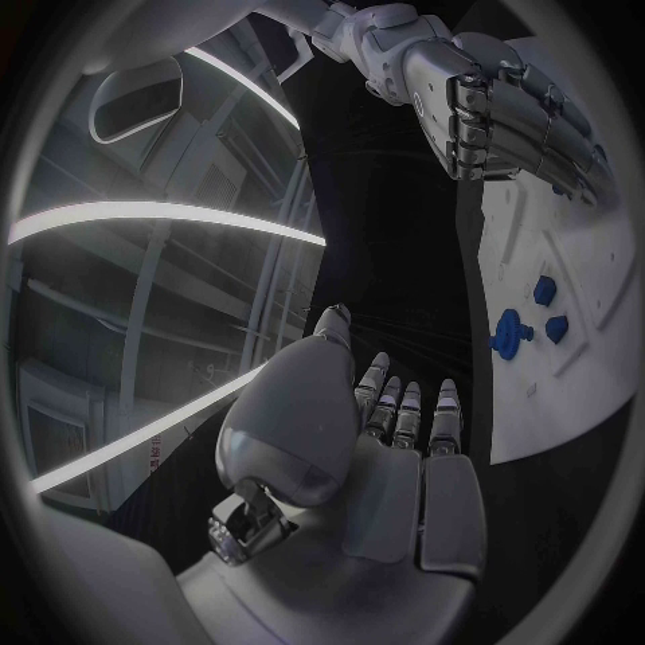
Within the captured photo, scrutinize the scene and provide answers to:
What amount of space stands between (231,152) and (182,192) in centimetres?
99.9

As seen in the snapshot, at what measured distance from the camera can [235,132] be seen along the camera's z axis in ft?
7.105

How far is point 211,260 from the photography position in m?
2.232

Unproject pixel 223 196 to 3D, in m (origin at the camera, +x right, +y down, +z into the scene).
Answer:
(-1.562, -1.565, 2.288)

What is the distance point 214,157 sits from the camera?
2.037 meters

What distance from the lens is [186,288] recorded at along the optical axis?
198.6 cm

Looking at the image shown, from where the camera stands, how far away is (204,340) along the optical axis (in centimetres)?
229.3

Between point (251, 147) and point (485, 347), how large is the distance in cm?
364.5

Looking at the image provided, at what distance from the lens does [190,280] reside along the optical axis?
2019mm

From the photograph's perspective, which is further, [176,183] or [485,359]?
[176,183]

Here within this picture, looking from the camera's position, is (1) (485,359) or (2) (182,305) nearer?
(1) (485,359)

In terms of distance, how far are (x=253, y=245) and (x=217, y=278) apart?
731mm

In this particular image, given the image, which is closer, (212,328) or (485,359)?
(485,359)

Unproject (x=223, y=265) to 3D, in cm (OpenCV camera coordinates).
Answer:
(-149.7, -68.8, 238.9)

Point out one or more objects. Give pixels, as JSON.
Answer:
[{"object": "board", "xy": [571, 336]}]

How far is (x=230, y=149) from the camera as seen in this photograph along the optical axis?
2.193 m

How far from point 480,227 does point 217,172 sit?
125.44 inches

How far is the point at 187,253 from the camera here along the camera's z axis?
6.365 ft
